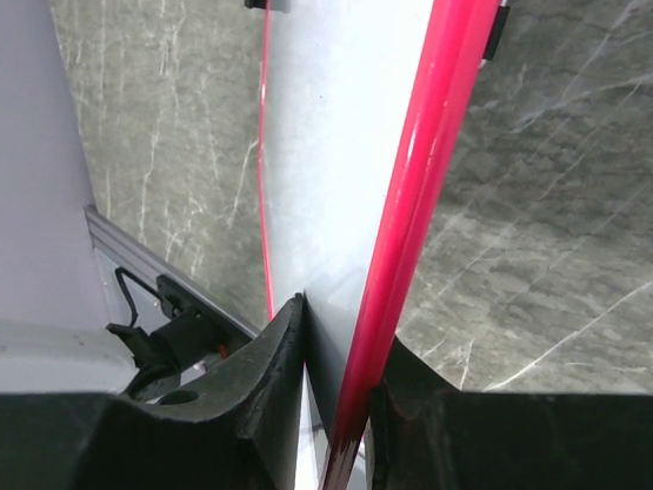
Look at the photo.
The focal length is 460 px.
**Question:** In this picture, how far from the camera is point (x=242, y=431)? (in cm)
**Answer:** Point (x=242, y=431) sits about 7.2 centimetres away.

**Question:** How far into the scene is point (x=64, y=14), counting from the camera? (in cm)
**Answer:** 54.2 centimetres from the camera.

**Question:** In this picture, how far from the camera is point (x=205, y=388)? (in cm)
**Answer:** Around 8.0 centimetres.

**Question:** Which sits further from the lens, point (x=608, y=19) or point (x=187, y=111)?
**Answer:** Farther: point (x=187, y=111)

